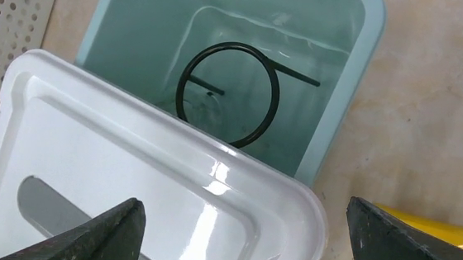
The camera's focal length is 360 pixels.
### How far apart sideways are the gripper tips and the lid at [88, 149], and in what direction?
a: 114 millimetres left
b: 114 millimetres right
a

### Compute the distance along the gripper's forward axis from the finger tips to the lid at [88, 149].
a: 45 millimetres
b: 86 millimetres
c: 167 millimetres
b

